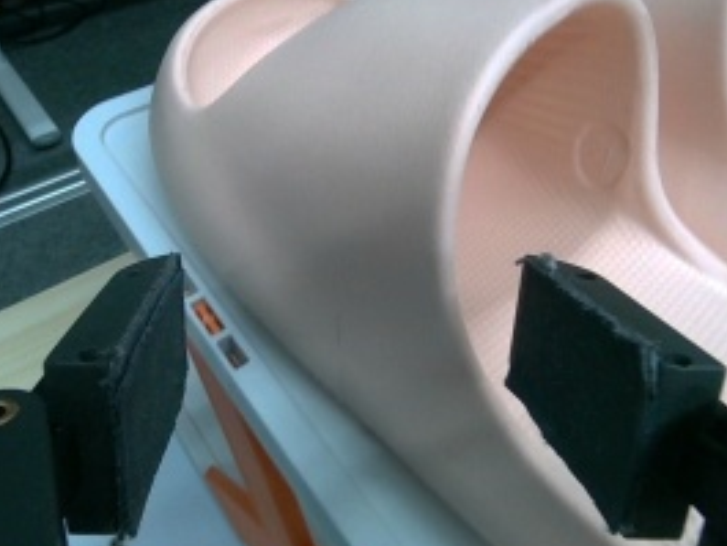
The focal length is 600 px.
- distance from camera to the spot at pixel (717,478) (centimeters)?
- Approximately 7.1 centimeters
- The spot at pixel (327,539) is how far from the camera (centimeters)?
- Approximately 13.5 centimeters
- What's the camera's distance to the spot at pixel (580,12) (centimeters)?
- Approximately 13.8 centimeters
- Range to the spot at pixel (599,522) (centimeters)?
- Approximately 10.2 centimeters
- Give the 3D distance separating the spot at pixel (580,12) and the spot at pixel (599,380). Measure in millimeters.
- Approximately 95 millimeters
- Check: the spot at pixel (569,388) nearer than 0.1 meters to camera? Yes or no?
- Yes
